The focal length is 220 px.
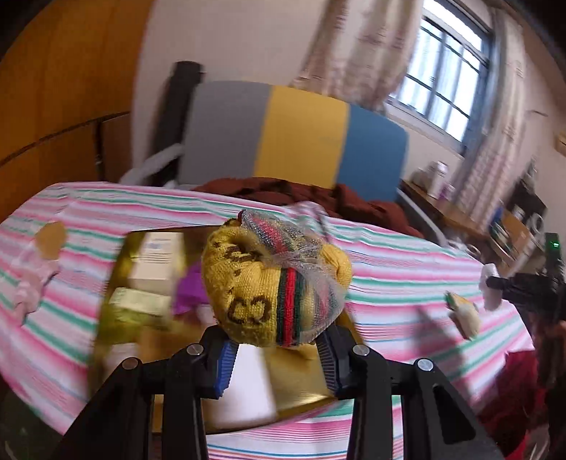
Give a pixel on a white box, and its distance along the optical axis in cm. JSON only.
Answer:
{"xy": [156, 261], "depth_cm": 25.0}

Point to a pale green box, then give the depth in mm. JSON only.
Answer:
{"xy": [137, 301], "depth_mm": 213}

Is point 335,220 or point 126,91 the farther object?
point 126,91

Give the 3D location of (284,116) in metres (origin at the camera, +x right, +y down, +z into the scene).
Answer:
(0.008, -0.530, 0.947)

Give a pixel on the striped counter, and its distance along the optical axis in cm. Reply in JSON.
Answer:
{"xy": [391, 270], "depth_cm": 44.4}

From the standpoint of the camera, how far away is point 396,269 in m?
0.453

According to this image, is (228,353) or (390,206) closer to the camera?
(228,353)

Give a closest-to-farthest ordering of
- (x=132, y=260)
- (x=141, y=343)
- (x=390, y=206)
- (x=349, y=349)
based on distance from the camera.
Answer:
1. (x=349, y=349)
2. (x=141, y=343)
3. (x=132, y=260)
4. (x=390, y=206)

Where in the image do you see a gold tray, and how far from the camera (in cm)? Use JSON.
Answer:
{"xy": [304, 380], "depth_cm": 21.1}

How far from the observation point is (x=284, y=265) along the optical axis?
77 millimetres

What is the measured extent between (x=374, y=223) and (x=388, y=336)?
17.45 inches

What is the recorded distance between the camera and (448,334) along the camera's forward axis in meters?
0.308

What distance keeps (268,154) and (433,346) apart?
960mm

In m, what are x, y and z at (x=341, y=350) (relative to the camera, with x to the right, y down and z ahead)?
(0.023, 0.046, 0.075)

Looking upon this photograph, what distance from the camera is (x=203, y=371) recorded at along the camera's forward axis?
2.51 inches

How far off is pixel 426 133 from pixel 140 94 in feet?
6.409

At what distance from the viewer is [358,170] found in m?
1.041

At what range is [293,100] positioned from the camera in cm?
93.2

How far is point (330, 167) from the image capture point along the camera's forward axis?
102.7 centimetres

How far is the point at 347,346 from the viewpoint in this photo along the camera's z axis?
78mm

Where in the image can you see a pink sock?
[29,285]

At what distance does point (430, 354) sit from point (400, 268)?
227mm

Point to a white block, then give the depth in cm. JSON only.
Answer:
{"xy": [246, 386], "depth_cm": 17.0}
